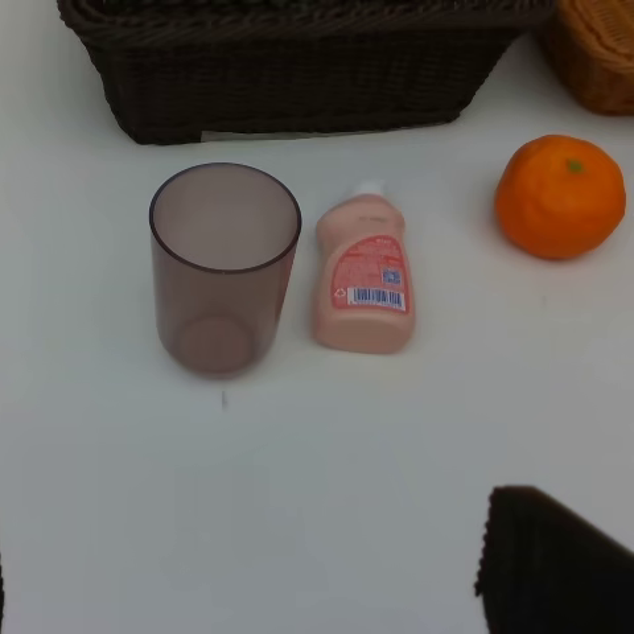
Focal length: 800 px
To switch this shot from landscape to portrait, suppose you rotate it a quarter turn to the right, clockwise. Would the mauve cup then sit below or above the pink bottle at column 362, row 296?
Above
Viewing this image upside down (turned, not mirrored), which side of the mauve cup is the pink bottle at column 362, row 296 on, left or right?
Left
